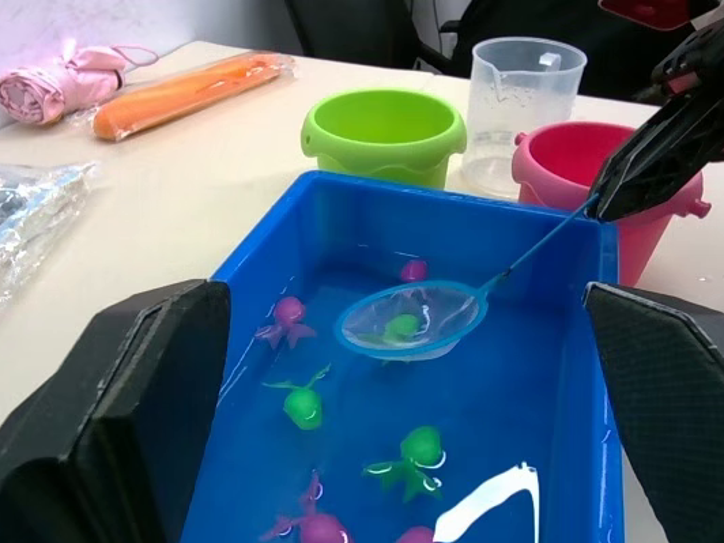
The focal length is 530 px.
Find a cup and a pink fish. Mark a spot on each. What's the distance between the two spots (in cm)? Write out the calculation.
Cup: at (411, 150), depth ≈ 35.5 cm
Pink fish: at (290, 312), depth ≈ 32.6 cm
Difference in the image plane ≈ 13.3 cm
Depth difference = 35.5 - 32.6 = 2.9 cm
Total distance = √(difference in the image plane² + depth difference²) = √(13.3² + 2.9²) = 13.6 cm
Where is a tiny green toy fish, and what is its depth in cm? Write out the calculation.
Pixel: (423, 452)
Edge pixels: (400, 452), (436, 497)
Span in the image = √((436 - 400)² + (497 - 452)²) = 58 px
Actual span ≈ 2.7 cm
Distance from the camera = focal length · actual span / span in the image = 530 · 2.7 / 58 = 24.7 cm
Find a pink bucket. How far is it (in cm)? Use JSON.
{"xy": [560, 157], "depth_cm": 39.2}
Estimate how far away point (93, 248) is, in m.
0.433
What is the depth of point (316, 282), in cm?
37.2
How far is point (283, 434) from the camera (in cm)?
27.2
